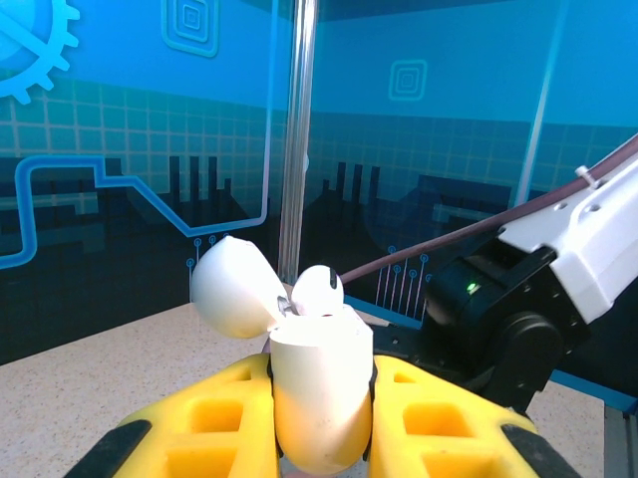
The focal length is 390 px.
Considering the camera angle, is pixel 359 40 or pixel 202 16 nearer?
pixel 202 16

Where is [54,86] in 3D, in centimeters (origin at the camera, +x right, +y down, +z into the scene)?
(-37.0, -21.3, 53.7)

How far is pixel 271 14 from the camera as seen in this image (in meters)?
0.81

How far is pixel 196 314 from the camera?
74.9cm

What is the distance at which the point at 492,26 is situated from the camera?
65.7cm

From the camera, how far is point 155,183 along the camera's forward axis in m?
0.69

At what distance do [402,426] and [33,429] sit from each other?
54.1 cm

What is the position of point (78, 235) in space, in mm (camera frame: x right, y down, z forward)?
(-375, -5, 599)

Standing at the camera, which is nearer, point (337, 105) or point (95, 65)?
point (95, 65)

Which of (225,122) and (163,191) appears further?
(225,122)

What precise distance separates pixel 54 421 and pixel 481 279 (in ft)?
1.65

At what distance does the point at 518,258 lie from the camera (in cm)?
22.7

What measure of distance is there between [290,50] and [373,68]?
20.7 cm

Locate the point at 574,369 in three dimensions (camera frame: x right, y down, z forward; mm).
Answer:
(438, 225, 657)

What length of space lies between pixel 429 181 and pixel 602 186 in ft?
1.82

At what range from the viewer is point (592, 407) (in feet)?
1.85

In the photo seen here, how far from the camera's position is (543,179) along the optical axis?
2.121 feet

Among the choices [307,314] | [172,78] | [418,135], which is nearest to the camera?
[307,314]

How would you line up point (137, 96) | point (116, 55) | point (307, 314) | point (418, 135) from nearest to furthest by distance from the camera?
point (307, 314)
point (116, 55)
point (137, 96)
point (418, 135)

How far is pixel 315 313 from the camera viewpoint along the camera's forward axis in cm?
9.2

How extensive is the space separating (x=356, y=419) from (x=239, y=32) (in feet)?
2.73

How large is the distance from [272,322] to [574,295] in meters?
0.20

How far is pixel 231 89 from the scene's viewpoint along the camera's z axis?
0.77 m
